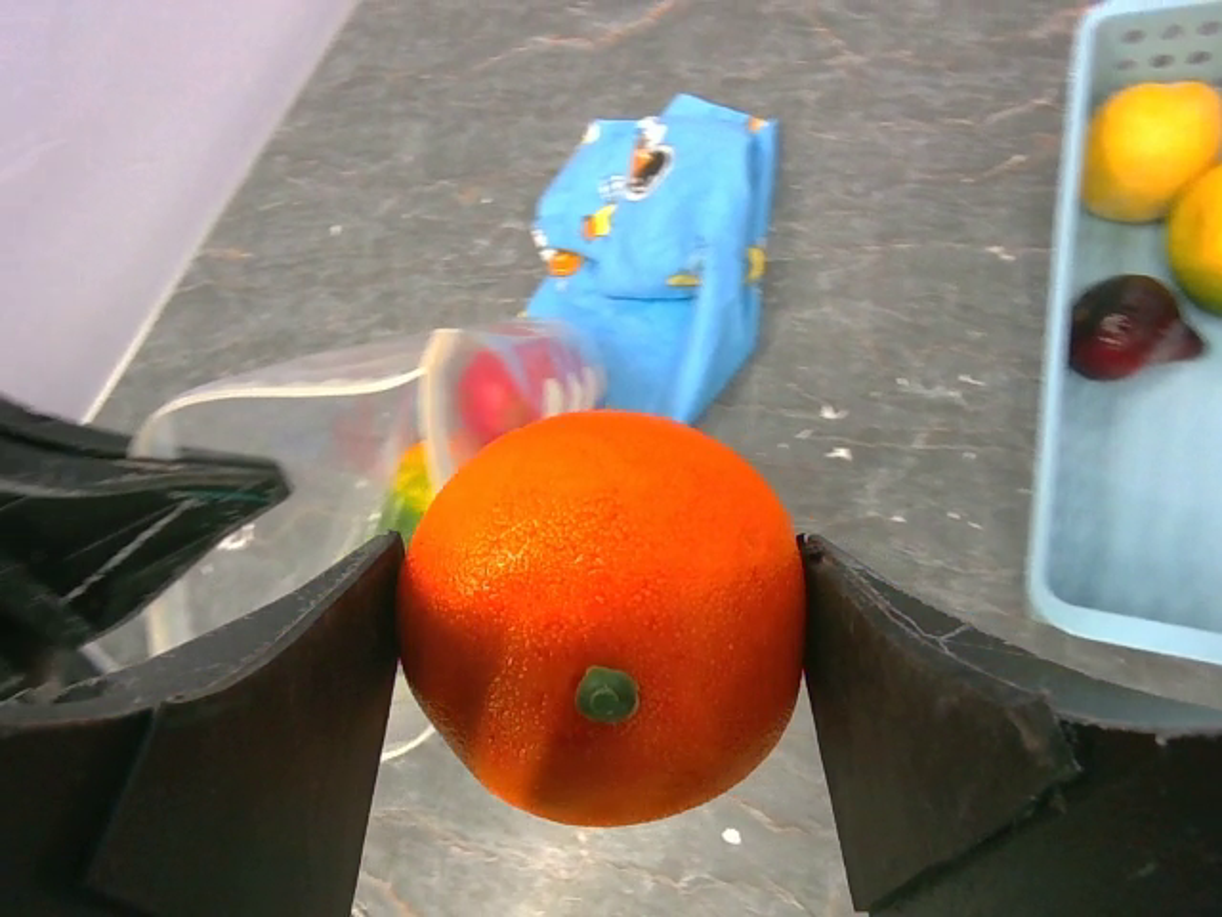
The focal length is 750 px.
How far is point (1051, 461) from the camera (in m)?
0.286
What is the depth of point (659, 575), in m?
0.111
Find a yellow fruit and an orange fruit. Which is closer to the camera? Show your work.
Yellow fruit: at (1156, 134), depth: about 34.1 cm
Orange fruit: at (604, 591), depth: about 10.9 cm
Comparison: 10.9 < 34.1
Answer: orange fruit
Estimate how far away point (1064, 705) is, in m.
0.067
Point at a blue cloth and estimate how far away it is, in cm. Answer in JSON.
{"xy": [652, 220], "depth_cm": 44.8}
